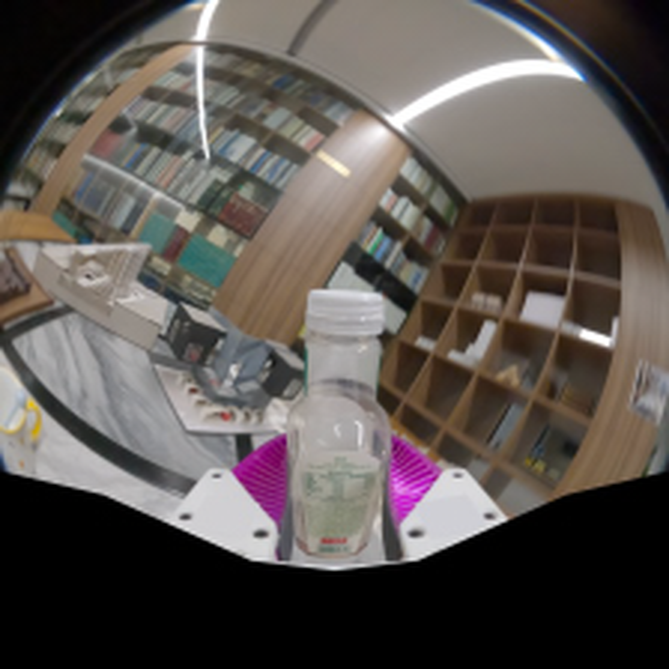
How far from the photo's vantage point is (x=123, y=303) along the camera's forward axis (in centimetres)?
53.0

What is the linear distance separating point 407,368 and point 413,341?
315 mm

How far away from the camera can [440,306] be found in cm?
242.9

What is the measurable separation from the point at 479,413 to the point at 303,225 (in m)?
2.303

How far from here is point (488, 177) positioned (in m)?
2.140

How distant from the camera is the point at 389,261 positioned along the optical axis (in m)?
2.458

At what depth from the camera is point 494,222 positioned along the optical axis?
225.7cm

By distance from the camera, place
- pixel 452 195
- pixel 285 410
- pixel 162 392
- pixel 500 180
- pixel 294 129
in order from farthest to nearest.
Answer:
pixel 452 195
pixel 500 180
pixel 294 129
pixel 285 410
pixel 162 392

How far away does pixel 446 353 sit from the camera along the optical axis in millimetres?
2243

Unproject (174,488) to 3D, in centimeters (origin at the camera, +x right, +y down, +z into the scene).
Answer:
(-23.0, 22.2, 26.9)

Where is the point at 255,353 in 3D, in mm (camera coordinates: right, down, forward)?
(-177, 45, 562)

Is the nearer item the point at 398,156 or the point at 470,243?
the point at 398,156

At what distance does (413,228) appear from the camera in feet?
8.092

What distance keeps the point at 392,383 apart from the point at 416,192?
2107mm

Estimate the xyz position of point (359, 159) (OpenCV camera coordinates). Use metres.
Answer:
(0.240, -1.677, 2.106)

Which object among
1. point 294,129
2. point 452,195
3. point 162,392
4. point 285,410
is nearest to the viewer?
point 162,392

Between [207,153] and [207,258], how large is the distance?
3.102ft

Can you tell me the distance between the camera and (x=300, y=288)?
2.153 m

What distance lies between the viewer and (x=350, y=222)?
220.2 cm

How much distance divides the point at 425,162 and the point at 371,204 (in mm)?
1047

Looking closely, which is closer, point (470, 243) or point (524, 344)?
point (524, 344)

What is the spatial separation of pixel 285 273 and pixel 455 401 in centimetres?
189.8
